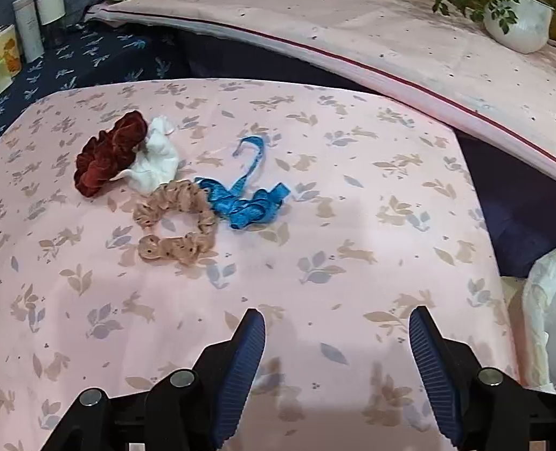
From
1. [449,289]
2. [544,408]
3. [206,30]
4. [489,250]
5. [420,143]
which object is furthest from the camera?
[206,30]

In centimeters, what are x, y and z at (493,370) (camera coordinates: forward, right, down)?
(6.8, 5.5, 3.9)

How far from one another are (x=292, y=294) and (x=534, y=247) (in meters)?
0.611

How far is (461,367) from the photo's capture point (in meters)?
0.075

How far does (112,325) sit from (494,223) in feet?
2.182

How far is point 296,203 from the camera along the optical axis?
0.273 metres

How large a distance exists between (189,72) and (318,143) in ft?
1.977

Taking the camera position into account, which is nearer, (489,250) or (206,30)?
(489,250)

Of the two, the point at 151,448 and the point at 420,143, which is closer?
the point at 151,448

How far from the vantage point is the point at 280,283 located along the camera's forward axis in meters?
0.227

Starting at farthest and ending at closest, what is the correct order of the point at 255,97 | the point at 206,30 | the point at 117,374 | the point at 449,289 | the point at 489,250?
the point at 206,30
the point at 255,97
the point at 489,250
the point at 449,289
the point at 117,374

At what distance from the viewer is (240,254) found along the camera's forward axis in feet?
0.797

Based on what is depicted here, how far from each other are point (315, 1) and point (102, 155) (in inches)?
22.08

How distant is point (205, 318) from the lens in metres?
0.212

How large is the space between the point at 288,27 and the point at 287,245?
357 millimetres

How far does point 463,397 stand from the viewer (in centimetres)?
6.4

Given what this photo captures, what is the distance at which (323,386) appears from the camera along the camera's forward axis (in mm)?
182

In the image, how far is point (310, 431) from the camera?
16.5 cm

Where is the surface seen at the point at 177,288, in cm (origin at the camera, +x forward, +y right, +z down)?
(22.6, -7.2, 4.4)

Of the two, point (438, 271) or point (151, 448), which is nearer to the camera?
point (151, 448)

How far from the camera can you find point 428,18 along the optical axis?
551 mm

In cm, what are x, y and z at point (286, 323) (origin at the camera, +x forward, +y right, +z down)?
(20.9, 0.5, 6.4)

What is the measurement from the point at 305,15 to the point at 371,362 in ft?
1.792
